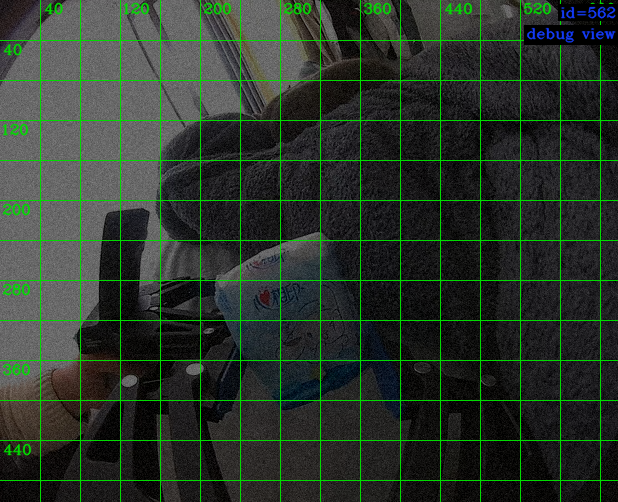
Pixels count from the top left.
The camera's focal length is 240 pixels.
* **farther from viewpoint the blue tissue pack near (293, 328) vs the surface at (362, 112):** The surface at (362, 112).
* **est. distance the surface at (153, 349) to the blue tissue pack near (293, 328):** 5 inches.
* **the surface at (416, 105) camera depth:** 7 inches.
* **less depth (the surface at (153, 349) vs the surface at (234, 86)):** The surface at (153, 349).
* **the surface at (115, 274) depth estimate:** 5 inches.
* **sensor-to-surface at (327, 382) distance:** 4 inches.
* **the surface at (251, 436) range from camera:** 5 inches.
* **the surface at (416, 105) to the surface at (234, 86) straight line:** 72 inches.
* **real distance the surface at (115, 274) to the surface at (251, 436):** 6 inches.
